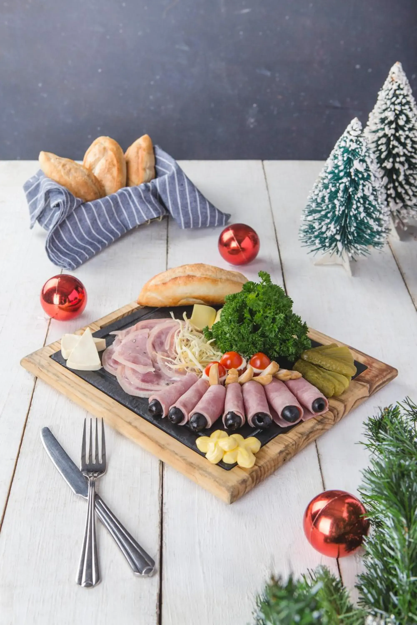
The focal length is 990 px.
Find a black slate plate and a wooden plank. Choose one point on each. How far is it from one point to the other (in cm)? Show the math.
Black slate plate: at (141, 404), depth ≈ 91.0 cm
Wooden plank: at (187, 455), depth ≈ 84.6 cm
Gap across the image ≈ 5.8 cm
Depth gap = 91.0 − 84.6 = 6.4 cm
Distance = √(gap across the image² + depth gap²) = √(5.8² + 6.4²) = 8.6 cm
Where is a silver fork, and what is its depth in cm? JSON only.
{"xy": [90, 529], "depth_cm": 79.2}
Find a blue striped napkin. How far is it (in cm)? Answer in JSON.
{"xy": [115, 211], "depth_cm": 126.6}
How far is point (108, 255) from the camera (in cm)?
123.4
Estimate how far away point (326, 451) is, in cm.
88.1
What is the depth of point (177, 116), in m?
1.705
